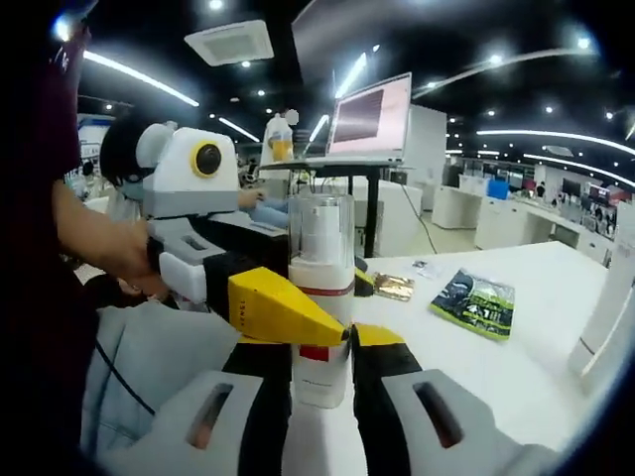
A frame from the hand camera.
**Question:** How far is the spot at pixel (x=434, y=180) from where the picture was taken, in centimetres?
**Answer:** I'd estimate 382.5 cm.

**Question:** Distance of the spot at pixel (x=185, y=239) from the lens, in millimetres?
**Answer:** I'd estimate 103 mm.

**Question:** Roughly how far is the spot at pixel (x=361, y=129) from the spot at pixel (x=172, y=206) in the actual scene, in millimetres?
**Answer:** About 558 mm.

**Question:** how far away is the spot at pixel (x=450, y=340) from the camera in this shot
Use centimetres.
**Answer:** 17.1 cm, roughly.

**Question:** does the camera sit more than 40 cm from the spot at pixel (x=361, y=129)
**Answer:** yes

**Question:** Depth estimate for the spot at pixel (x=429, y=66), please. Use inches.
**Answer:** It's roughly 88.9 in from the lens.

